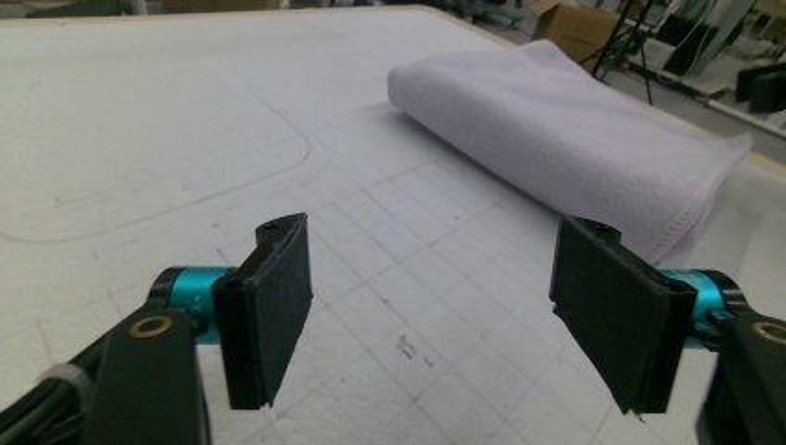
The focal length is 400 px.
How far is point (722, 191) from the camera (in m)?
0.296
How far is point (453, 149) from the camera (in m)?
0.263
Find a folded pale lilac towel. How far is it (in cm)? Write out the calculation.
Location: (566, 130)
Edges: (446, 56), (711, 204)
Size in pixels = sqrt((711 - 446)**2 + (204 - 56)**2) = 304 px
Real size ~ 17.6 cm
Depth = focal length * real size / size in pixels = 400 * 17.6 / 304 = 23.2 cm
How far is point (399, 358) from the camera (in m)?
0.143
